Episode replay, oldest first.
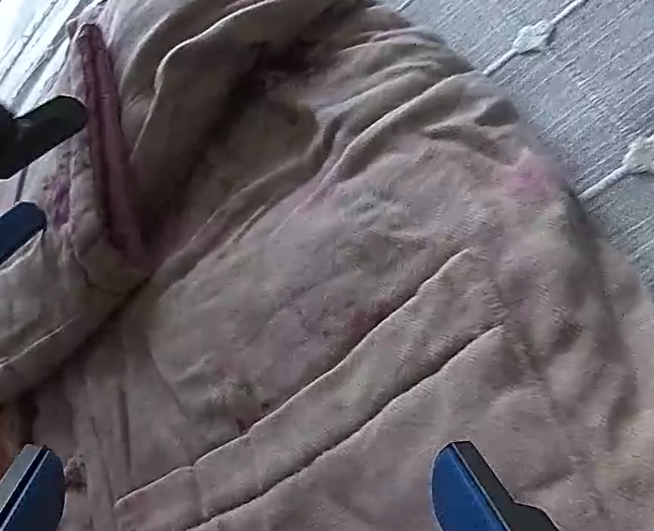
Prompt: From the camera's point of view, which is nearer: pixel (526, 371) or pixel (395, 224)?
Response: Pixel (526, 371) is nearer.

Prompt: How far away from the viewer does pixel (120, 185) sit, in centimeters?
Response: The camera is 25.5 centimetres from pixel (120, 185).

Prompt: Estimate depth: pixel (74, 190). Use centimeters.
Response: It's 25.6 centimetres away.

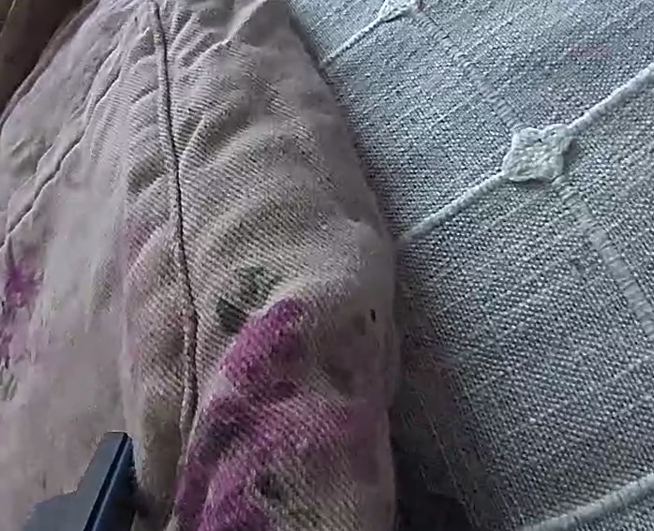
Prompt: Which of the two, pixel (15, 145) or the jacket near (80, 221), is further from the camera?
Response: Pixel (15, 145) lies farther out.

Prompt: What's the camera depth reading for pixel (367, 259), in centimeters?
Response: Roughly 10.2 centimetres from the viewpoint.

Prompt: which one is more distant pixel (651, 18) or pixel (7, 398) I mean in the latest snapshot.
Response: That's pixel (7, 398).

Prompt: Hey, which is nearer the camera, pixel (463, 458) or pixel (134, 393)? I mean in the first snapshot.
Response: Pixel (463, 458) is in front.

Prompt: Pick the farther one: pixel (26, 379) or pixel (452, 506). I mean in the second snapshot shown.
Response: It's pixel (26, 379).

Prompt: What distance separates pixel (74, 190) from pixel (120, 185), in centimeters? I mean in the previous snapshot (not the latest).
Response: roughly 2.4 centimetres

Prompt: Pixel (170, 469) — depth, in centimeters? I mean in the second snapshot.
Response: Maybe 9.7 centimetres.

